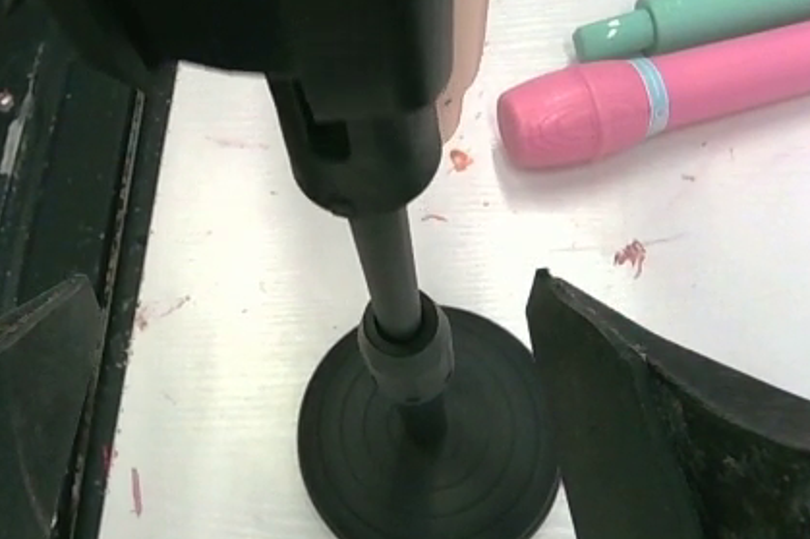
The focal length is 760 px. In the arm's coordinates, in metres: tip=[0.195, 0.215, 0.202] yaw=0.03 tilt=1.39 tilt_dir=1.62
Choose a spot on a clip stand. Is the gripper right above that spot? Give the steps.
Clip stand: at (428, 460)
Where the gripper would land: (310, 299)
Error right in the image ≈ 0.016 m
Error up in the image ≈ 0.003 m
Image right, in the arm's axes = (cos(yaw), sin(yaw)) = (cos(0.03), sin(0.03)) = (1.000, 0.030)
Image up, in the arm's axes = (-sin(yaw), cos(yaw)) = (-0.030, 1.000)
Move = error right × image right + error up × image up = 0.016 × (1.000, 0.030) + 0.003 × (-0.030, 1.000) = (0.016, 0.003) m
Target = tip + move = (0.195, 0.215) + (0.016, 0.003) = (0.211, 0.218) m
Length of the move = √(0.016² + 0.003²) = 0.016 m
Lined up (within 0.02 m)? 0.016 < 0.02, so yes
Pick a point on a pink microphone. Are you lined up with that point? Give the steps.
Pink microphone: at (582, 113)
Where the gripper would land: (310, 299)
Error right in the image ≈ 0.095 m
Error up in the image ≈ 0.141 m
Image right, in the arm's axes = (cos(yaw), sin(yaw)) = (cos(0.03), sin(0.03)) = (1.000, 0.030)
Image up, in the arm's axes = (-sin(yaw), cos(yaw)) = (-0.030, 1.000)
Move = error right × image right + error up × image up = 0.095 × (1.000, 0.030) + 0.141 × (-0.030, 1.000) = (0.091, 0.144) m
Target = tip + move = (0.195, 0.215) + (0.091, 0.144) = (0.286, 0.359) m
Length of the move = √(0.091² + 0.144²) = 0.170 m
Lined up (within 0.02 m)? 0.170 ≥ 0.02, so no
